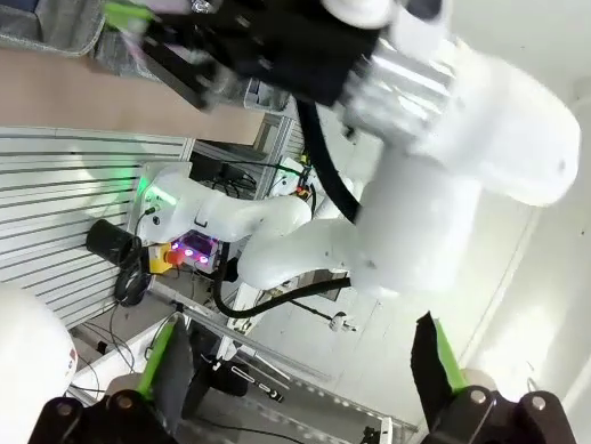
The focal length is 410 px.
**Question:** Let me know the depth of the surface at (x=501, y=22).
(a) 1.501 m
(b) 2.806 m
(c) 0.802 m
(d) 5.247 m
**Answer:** b

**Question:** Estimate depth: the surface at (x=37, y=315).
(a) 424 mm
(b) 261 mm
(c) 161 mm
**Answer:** b

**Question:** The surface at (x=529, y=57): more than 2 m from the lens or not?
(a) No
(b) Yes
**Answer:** b

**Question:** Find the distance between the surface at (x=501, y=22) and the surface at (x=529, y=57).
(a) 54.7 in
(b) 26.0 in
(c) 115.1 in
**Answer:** b

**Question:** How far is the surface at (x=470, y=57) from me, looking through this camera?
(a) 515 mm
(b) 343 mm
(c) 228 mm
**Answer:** c

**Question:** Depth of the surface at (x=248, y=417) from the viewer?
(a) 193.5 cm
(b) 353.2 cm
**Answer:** b

